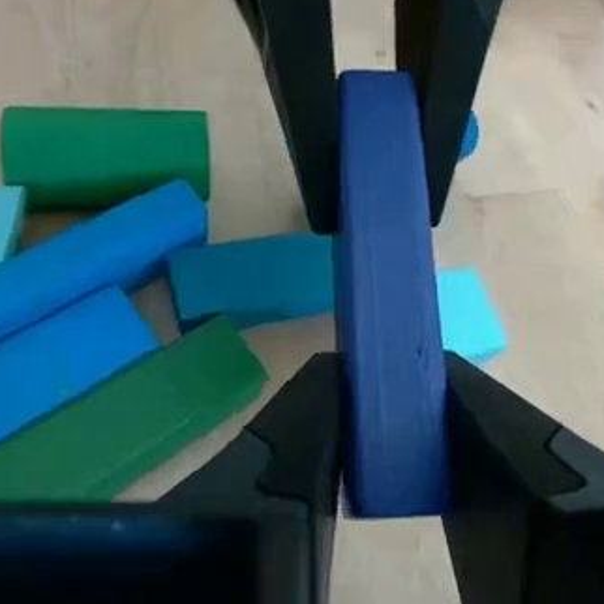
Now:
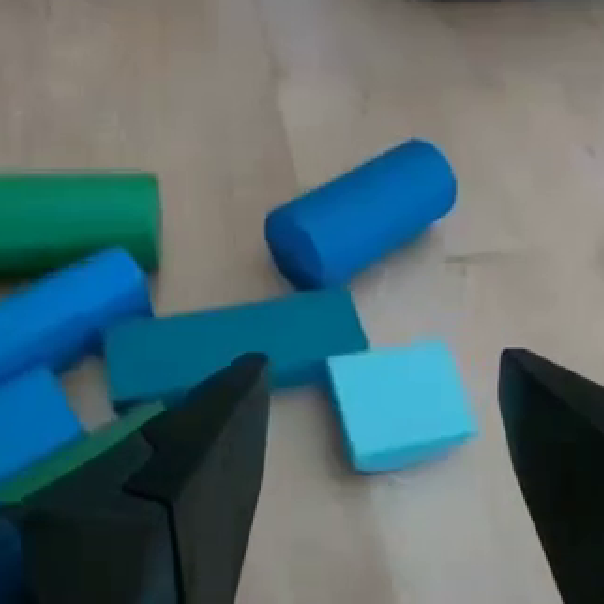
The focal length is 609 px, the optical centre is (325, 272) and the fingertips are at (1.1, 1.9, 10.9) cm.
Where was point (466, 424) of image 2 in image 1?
[499, 340]
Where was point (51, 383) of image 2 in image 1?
[125, 303]
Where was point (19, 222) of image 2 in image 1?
[83, 152]
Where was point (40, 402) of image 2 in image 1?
[117, 320]
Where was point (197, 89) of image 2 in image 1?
[224, 32]
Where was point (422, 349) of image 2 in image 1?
[460, 274]
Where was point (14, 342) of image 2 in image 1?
[90, 265]
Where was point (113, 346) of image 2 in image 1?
[178, 271]
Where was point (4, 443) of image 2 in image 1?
[91, 355]
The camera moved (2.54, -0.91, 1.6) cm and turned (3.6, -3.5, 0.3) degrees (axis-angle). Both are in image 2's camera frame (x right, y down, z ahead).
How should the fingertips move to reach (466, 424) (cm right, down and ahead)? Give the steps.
Same point in image 1: (499, 340)
Lens distortion: small
Corrected for the turn = (499, 340) rotated by (-3.6, 3.5, -0.3) degrees = (542, 380)
Parallax in x = 542 − 466 = 76 px
Pixels from centre = 542 − 325 = 217 px
Depth = (focal length × move right − pixels from centre × move ahead) ÷ parallax = (609 × 2.54 − 217 × 1.6) ÷ 76 = (1546.86 − 347.2) ÷ 76 = 1199.66 ÷ 76 = 15.8 cm
Right of the camera = (x − centre x) × depth ÷ focal length = (466 − 325) × 15.8 ÷ 609 = 3.7 cm
Down from the camera = (y − centre y) × depth ÷ focal length = (424 − 272) × 15.8 ÷ 609 = 3.9 cm
From the fingertips = (right, down, depth) − fingertips = (3.7, 3.9, 15.8) − (1.1, 1.9, 10.9) = (2.6, 2.0, 4.9) cm
Would closing now pinch that exact spot? no
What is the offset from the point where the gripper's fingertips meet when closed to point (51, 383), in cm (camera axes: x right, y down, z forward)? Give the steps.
Same point in image 1: (125, 303)
Lens distortion: small
Corrected for the turn = (125, 303) rotated by (-3.6, 3.5, -0.3) degrees = (165, 342)
Parallax in x = 165 − 51 = 114 px
Pixels from centre = 165 − 325 = -160 px
Depth = (focal length × move right − pixels from centre × move ahead) ÷ parallax = (609 × 2.54 − (-160) × 1.6) ÷ 114 = (1546.86 − (-256)) ÷ 114 = 1802.86 ÷ 114 = 15.8 cm
Right of the camera = (x − centre x) × depth ÷ focal length = (51 − 325) × 15.8 ÷ 609 = -7.1 cm
Down from the camera = (y − centre y) × depth ÷ focal length = (383 − 272) × 15.8 ÷ 609 = 2.9 cm
From the fingertips = (right, down, depth) − fingertips = (-7.1, 2.9, 15.8) − (1.1, 1.9, 10.9) = (-8.2, 1.0, 4.9) cm
Would closing now pinch that exact spot? no
